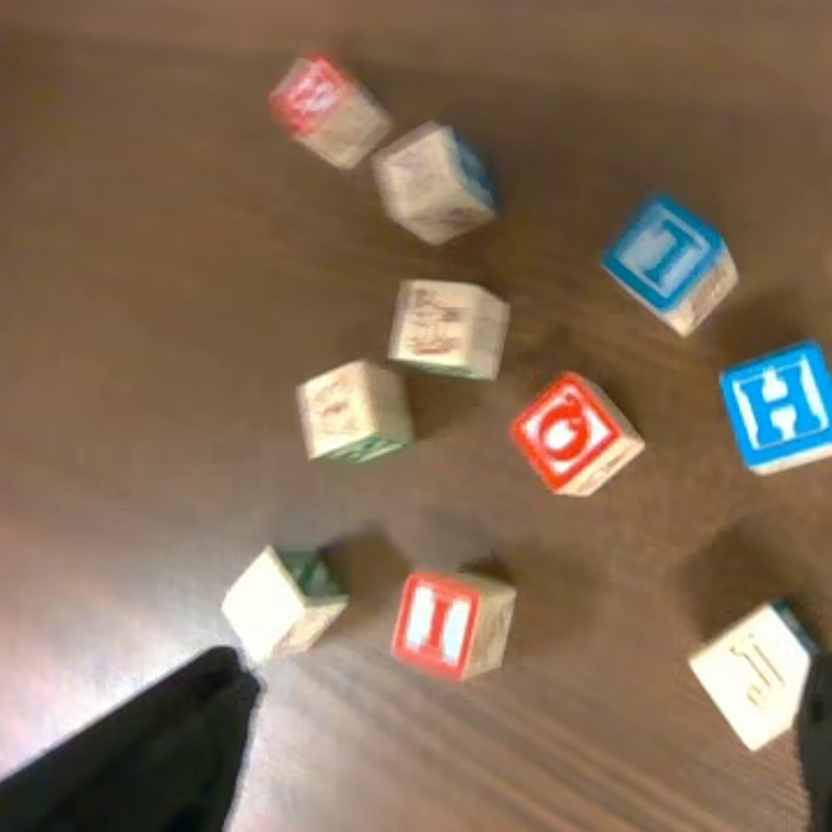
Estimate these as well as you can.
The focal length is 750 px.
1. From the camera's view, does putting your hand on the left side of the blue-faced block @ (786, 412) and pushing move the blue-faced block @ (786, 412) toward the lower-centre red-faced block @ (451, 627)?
no
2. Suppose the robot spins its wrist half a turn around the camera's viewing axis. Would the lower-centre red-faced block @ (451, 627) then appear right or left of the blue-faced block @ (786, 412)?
right
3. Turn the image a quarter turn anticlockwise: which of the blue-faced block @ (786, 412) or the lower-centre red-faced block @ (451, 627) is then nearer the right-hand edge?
the lower-centre red-faced block
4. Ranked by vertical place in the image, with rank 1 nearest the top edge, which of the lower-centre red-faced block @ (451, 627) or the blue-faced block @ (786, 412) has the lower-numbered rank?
the blue-faced block
